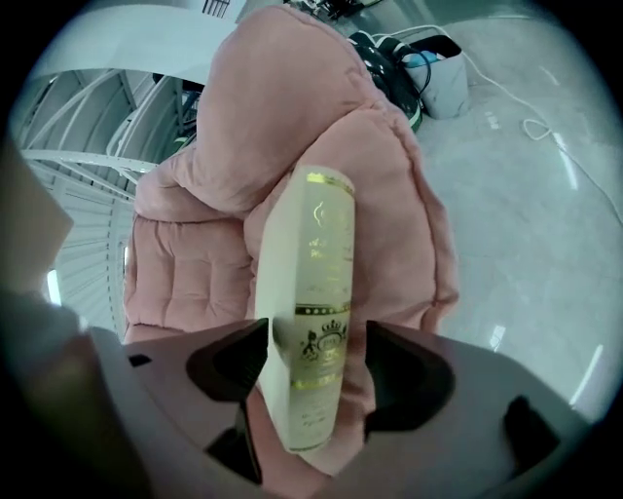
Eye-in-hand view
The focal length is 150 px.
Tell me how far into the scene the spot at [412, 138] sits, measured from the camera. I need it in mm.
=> I'd say 109 mm.
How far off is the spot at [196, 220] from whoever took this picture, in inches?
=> About 14.4 in.
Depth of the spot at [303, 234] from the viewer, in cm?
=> The depth is 8.3 cm.
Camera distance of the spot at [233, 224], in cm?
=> It's about 36.9 cm away.
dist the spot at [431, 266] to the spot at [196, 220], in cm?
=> Roughly 53.0 cm in a straight line.
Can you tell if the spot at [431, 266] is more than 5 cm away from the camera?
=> Yes.
